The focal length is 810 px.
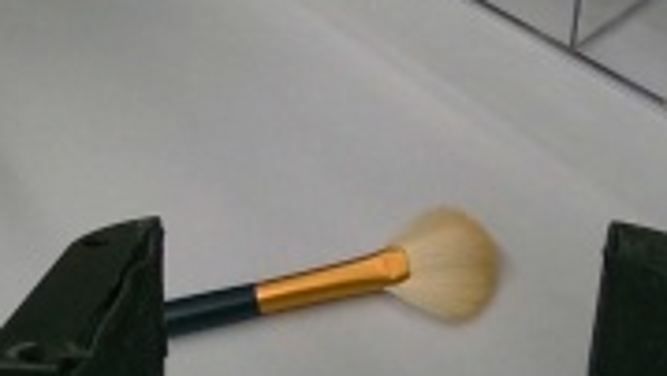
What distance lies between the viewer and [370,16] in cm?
26.0

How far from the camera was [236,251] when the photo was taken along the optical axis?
203 mm

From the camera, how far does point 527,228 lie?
196mm

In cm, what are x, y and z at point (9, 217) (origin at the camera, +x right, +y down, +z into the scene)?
(-9.1, 0.8, 22.2)

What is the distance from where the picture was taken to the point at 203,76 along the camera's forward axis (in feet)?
0.826

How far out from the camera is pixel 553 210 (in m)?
0.198

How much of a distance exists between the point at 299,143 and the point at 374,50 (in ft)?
0.141

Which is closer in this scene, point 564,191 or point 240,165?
point 564,191

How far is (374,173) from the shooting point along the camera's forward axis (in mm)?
215

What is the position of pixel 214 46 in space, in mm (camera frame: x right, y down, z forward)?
(-39, -45, 260)

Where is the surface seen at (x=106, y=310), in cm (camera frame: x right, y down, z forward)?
(-2.2, 1.2, 7.8)

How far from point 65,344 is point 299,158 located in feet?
0.506

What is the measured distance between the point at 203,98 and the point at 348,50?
47 millimetres

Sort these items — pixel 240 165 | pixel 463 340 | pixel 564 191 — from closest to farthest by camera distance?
pixel 463 340
pixel 564 191
pixel 240 165

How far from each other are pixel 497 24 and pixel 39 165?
14.3 centimetres

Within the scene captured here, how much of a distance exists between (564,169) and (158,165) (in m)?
0.110

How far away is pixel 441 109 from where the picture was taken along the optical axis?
227mm

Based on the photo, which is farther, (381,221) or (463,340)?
(381,221)

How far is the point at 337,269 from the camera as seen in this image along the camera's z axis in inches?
7.34

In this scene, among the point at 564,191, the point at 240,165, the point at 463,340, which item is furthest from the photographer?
the point at 240,165

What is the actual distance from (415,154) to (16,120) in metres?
0.126

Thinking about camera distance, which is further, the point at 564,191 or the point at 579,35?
the point at 579,35

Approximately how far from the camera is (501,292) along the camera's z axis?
18.4 centimetres
